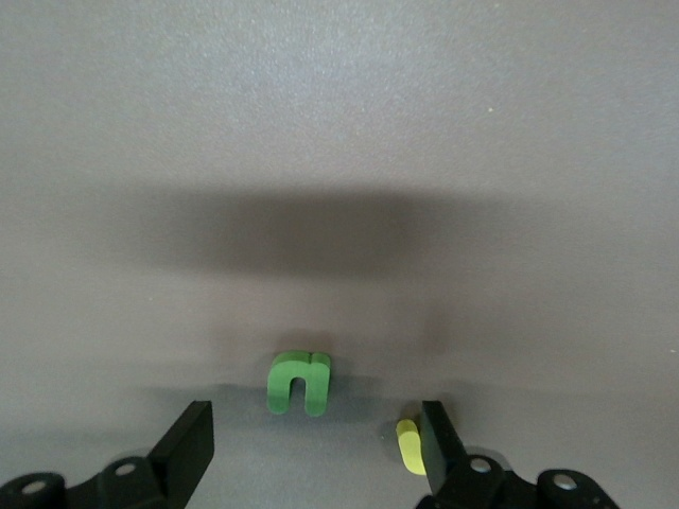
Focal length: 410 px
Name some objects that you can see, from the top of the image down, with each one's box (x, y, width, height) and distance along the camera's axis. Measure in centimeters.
1. green letter n: [267, 351, 64, 66], 15.5 cm
2. yellow plastic piece: [396, 419, 29, 56], 16.5 cm

